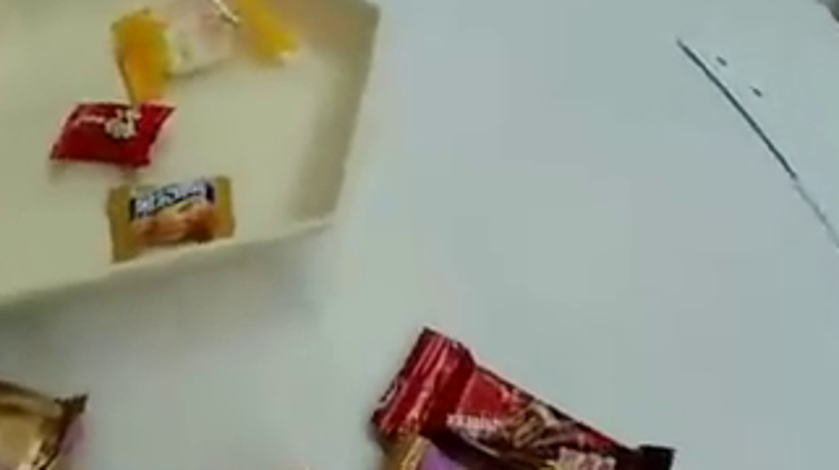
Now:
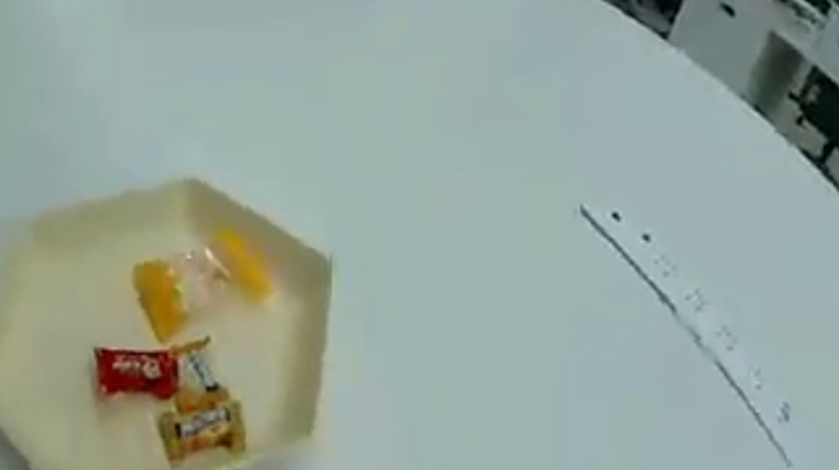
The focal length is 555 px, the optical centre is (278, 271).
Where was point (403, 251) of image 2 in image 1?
[472, 40]
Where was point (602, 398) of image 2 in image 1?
[729, 252]
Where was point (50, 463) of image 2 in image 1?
out of view
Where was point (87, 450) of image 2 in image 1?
[6, 240]
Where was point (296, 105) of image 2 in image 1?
out of view
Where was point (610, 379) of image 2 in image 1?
[735, 232]
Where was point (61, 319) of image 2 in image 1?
[14, 89]
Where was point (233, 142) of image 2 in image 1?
out of view
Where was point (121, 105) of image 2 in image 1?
out of view
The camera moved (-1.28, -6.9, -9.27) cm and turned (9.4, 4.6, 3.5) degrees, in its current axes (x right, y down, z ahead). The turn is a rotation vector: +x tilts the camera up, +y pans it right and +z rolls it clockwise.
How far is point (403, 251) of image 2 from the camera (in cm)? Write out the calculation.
In image 1: (472, 40)
Lens distortion: too large to triangulate
Depth by eye: about 37.7 cm
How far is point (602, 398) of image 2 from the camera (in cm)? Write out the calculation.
In image 1: (729, 252)
Lens distortion: too large to triangulate
Depth by eye: about 30.4 cm
